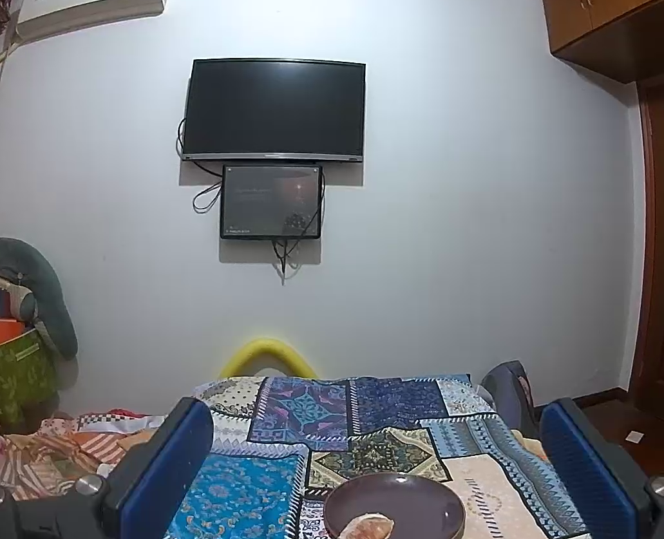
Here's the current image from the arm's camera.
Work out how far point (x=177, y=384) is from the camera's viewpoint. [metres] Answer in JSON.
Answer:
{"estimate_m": 1.57}
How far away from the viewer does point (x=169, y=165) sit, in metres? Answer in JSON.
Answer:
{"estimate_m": 1.51}
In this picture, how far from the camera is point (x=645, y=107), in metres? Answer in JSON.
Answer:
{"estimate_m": 1.68}
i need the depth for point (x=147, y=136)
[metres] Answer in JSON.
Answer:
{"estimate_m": 1.48}
